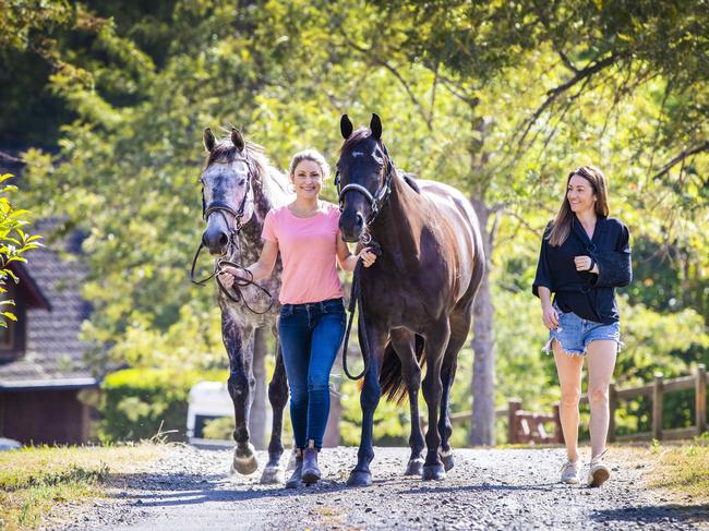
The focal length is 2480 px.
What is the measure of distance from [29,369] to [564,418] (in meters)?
37.9

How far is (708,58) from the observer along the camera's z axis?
20.2 metres

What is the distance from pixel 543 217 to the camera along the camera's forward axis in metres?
34.8

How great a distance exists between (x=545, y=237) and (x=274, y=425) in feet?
8.69

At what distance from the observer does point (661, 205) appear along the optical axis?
2794 centimetres

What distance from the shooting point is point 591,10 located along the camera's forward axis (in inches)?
843

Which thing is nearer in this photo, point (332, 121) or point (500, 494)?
point (500, 494)

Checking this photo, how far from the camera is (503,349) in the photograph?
4997 cm

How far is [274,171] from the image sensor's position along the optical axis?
741 inches

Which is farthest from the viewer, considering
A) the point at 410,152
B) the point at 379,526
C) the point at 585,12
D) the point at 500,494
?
the point at 410,152

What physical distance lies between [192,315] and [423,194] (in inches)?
1004

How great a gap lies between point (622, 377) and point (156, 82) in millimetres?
17797

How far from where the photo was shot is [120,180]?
4109 centimetres

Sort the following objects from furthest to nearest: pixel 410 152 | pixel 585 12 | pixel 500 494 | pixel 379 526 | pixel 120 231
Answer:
pixel 120 231
pixel 410 152
pixel 585 12
pixel 500 494
pixel 379 526

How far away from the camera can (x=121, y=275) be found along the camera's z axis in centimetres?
4500

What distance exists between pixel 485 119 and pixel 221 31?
46.6 feet

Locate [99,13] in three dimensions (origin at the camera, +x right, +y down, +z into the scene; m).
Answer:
(-6.08, -6.01, 59.12)

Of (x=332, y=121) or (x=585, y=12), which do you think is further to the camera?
(x=332, y=121)

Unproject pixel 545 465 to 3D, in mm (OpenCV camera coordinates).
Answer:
(1536, 1601, 19875)

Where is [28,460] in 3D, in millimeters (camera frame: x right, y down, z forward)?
(-2550, 1529, 19406)

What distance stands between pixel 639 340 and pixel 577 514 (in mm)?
35870

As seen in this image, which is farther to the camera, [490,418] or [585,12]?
[490,418]

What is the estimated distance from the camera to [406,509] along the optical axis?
1372 centimetres
